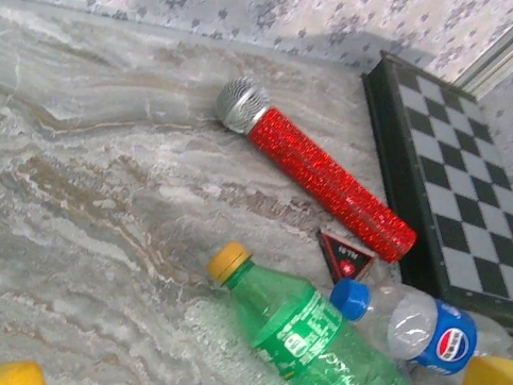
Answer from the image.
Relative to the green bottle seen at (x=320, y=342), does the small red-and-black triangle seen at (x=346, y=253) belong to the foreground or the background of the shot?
the background
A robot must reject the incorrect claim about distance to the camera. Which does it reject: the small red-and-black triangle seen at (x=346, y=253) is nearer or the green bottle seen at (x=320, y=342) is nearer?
the small red-and-black triangle is nearer
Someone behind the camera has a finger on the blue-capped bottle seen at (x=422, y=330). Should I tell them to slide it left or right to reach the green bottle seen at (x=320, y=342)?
left
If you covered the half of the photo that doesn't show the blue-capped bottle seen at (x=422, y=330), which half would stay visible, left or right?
right
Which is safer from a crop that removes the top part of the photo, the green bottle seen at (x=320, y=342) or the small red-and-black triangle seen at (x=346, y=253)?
the green bottle
